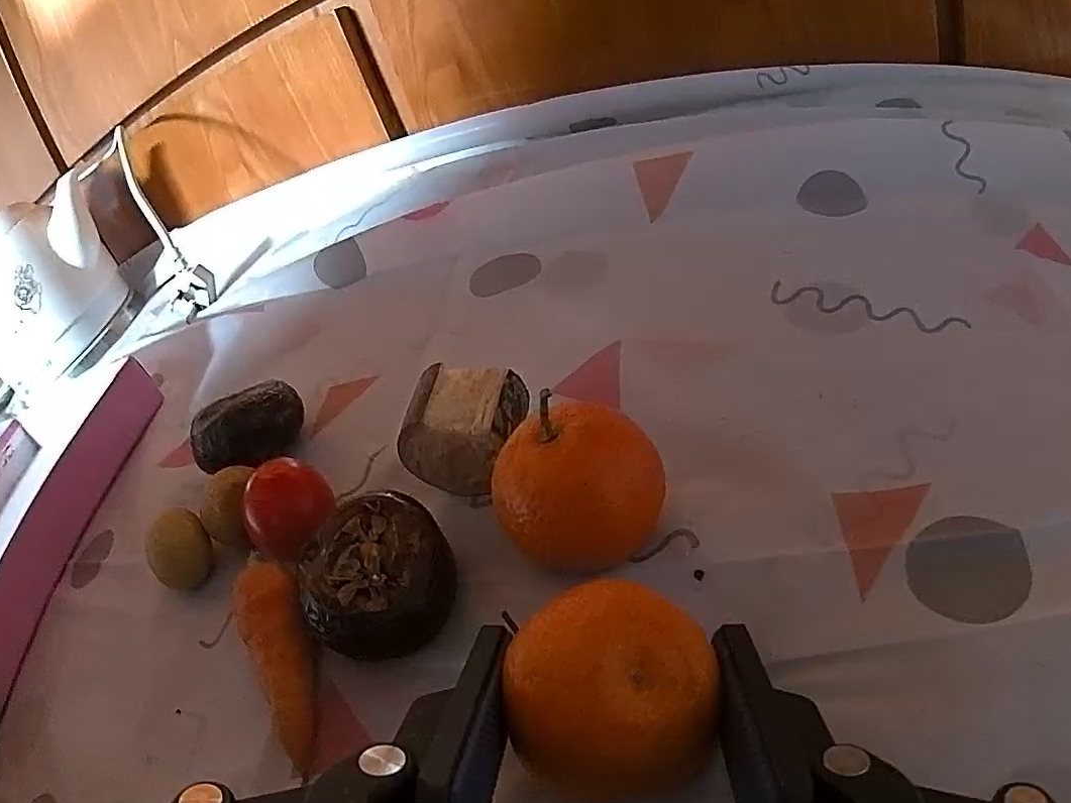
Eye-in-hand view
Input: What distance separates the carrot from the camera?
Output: Around 13.4 cm.
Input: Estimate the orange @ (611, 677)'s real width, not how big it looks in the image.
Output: That'd be about 3.7 cm.
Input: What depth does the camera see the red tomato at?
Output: Around 15.8 cm.
